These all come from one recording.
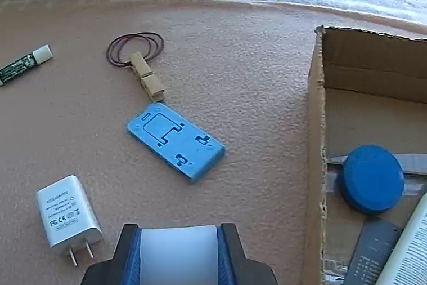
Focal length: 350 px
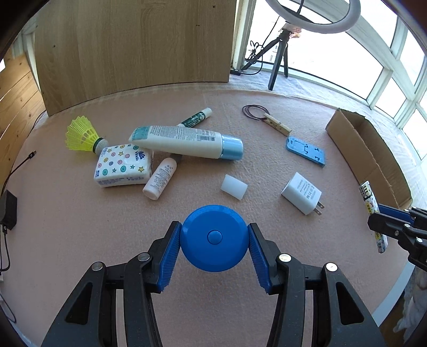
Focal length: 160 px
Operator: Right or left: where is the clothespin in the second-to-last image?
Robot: Left
